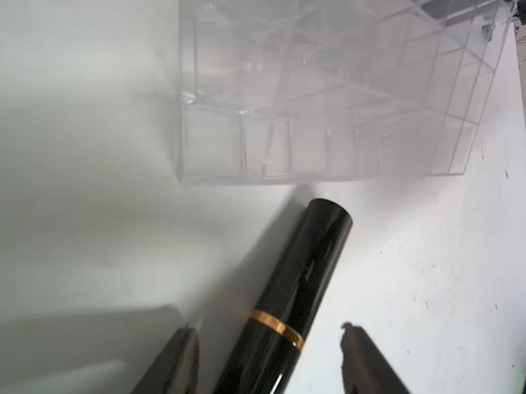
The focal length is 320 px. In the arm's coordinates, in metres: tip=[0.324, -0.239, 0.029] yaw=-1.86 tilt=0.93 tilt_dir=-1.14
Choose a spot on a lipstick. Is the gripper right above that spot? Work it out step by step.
Lipstick: at (253, 381)
Where the gripper would land: (246, 330)
Offset right in the image ~ 0.000 m
Offset up in the image ~ -0.013 m
Image right, in the arm's axes = (cos(yaw), sin(yaw)) = (cos(-1.86), sin(-1.86)) = (-0.285, -0.958)
Image up, in the arm's axes = (-sin(yaw), cos(yaw)) = (0.958, -0.285)
Move = offset right * image right + offset up * image up = 0.000 * (-0.285, -0.958) + (-0.013) * (0.958, -0.285) = (-0.012, 0.004) m
New position = tip + move = (0.324, -0.239) + (-0.012, 0.004) = (0.312, -0.235) m
Distance to move = sqrt((-0.012)**2 + 0.004**2) = 0.013 m
Lined up (within 0.02 m)? 0.013 < 0.02, so yes
